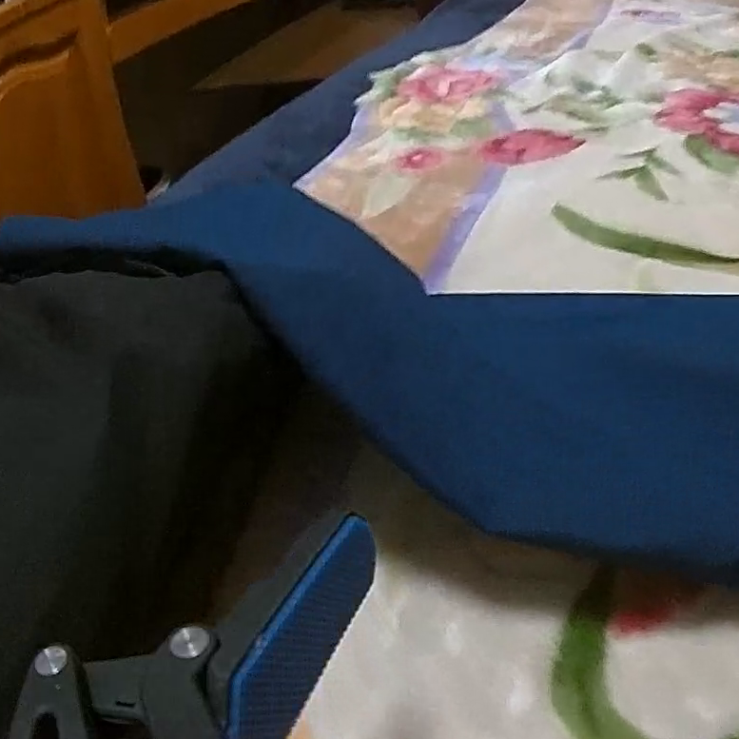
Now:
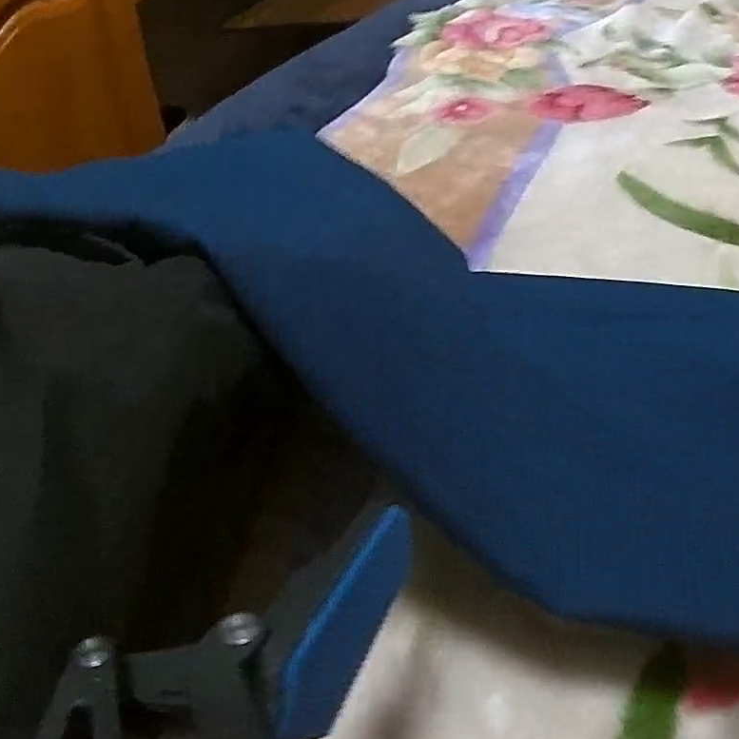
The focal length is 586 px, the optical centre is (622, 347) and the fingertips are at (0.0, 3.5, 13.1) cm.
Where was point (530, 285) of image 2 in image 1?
[479, 302]
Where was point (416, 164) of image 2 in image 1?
[379, 209]
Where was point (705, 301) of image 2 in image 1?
[625, 303]
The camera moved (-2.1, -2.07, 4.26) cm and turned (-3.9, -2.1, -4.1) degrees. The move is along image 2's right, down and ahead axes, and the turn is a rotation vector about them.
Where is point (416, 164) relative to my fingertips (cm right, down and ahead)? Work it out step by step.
Match in image 1: (379, 209)
Lens distortion: too large to triangulate
Depth ≈ 31.6 cm
Right of the camera ≈ -12.1 cm
Down from the camera ≈ -10.7 cm
From the fingertips = (right, down, depth) - fingertips = (-12.1, -10.7, 31.6) - (0.0, 3.5, 13.1) = (-12.1, -14.2, 18.5) cm
Between the fingers? no
